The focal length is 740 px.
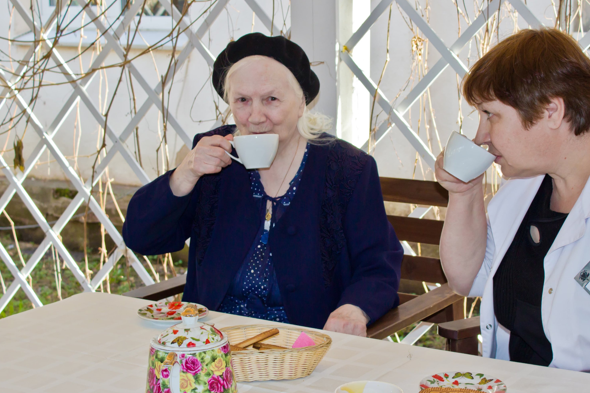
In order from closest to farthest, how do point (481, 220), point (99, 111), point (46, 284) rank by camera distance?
point (481, 220) → point (99, 111) → point (46, 284)

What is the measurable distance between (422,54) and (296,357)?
1.58m

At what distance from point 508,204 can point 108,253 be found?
11.6 ft

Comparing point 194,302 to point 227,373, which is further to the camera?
point 194,302

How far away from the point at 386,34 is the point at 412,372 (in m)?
2.78

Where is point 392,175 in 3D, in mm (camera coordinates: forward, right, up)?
(3742, 494, 107)

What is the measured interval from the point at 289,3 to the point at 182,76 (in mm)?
1482

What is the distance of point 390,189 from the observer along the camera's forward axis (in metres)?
2.11

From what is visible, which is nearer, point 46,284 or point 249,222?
point 249,222

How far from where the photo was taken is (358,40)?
7.22 feet

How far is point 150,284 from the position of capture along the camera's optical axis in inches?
78.4

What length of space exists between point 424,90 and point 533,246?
1.13 m

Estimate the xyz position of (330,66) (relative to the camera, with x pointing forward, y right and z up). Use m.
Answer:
(2.19, 0.10, 0.39)

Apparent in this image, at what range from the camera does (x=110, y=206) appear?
474 centimetres

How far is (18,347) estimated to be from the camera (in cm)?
126

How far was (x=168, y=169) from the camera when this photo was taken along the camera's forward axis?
8.75 feet

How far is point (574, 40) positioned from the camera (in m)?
1.35

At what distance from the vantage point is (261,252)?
177 cm

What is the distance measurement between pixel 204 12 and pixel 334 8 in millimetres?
418

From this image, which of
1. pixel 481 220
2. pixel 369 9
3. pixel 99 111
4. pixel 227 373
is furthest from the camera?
pixel 99 111

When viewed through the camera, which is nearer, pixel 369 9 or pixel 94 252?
pixel 369 9

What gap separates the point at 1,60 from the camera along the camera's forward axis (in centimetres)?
390

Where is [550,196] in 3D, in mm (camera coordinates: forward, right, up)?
(1478, 513, -1)
